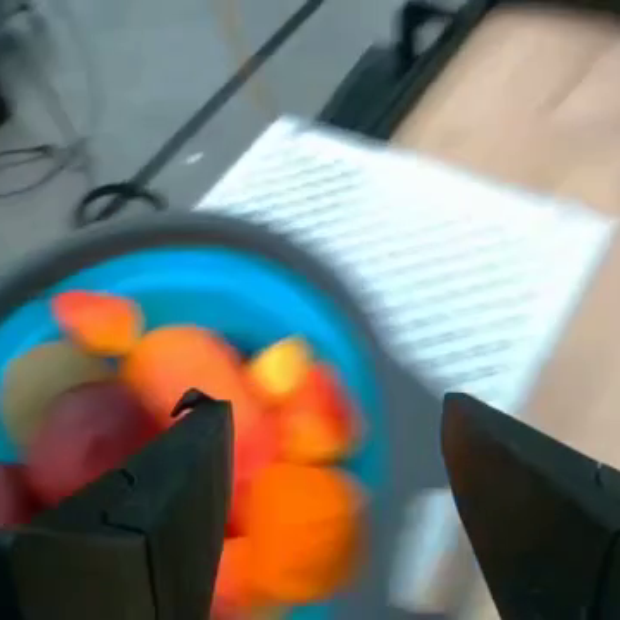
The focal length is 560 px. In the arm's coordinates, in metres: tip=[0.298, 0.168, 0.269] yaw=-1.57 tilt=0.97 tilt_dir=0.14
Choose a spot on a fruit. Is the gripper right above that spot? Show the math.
Fruit: pixel (97, 429)
Spot straight below the gripper: (362, 505)
Gap right in the picture ~ -0.085 m
Gap up in the picture ~ 0.028 m
Picture right, in the arm's axes = (cos(yaw), sin(yaw)) = (cos(-1.57), sin(-1.57)) = (0.001, -1.000)
Picture up, in the arm's axes = (-sin(yaw), cos(yaw)) = (1.000, 0.001)
Move = gap right * picture right + gap up * picture up = -0.085 * (0.001, -1.000) + 0.028 * (1.000, 0.001) = (0.028, 0.085) m
New position = tip + move = (0.298, 0.168) + (0.028, 0.085) = (0.326, 0.253) m
Distance to move = sqrt(0.028**2 + 0.085**2) = 0.089 m
Lined up (within 0.02 m)? 0.089 >= 0.02, so no
